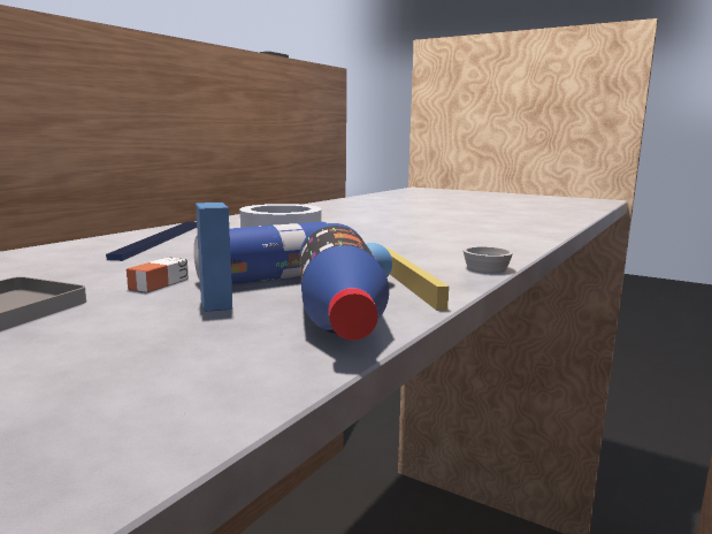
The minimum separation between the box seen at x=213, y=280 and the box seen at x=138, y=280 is 5.9 centimetres.
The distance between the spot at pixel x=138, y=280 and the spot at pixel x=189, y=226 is 33.3 centimetres.
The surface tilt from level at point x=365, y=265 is 38°.
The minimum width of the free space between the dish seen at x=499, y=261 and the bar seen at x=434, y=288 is 7.5 centimetres.
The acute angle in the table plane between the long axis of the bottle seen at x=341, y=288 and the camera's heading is 6°.
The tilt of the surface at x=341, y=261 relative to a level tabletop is 29°.
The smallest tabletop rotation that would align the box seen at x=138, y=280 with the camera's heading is 24°.
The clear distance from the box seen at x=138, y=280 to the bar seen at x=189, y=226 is 10.1 centimetres.
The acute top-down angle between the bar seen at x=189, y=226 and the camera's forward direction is 4°.
